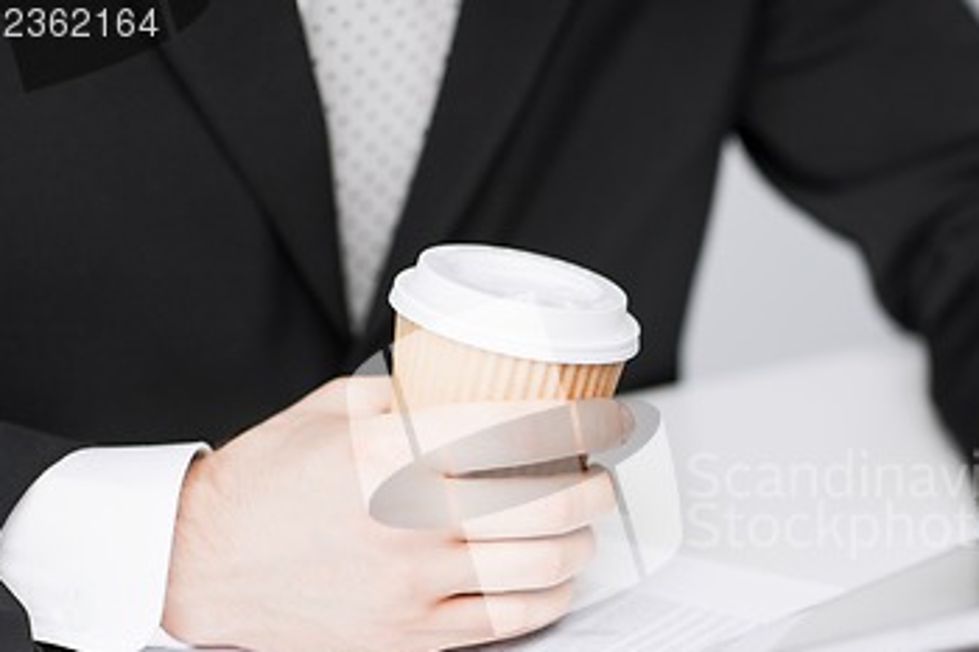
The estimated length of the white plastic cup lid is 0.08 m.
